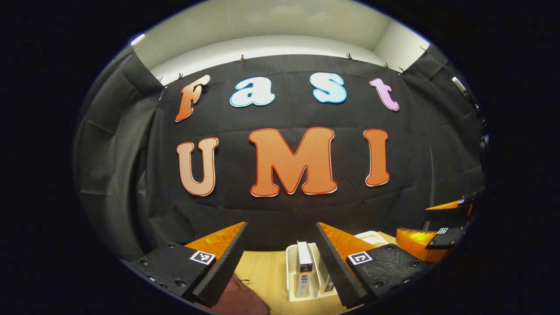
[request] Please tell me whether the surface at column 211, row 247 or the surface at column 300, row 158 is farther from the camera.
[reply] the surface at column 300, row 158
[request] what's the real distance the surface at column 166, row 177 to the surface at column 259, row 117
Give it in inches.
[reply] 25.8 in
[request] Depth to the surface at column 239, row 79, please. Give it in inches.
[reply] 24.3 in
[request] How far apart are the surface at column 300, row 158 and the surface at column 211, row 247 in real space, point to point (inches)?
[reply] 20.1 in
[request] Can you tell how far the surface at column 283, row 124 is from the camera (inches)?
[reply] 22.8 in
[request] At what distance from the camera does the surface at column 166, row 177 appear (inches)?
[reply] 24.2 in
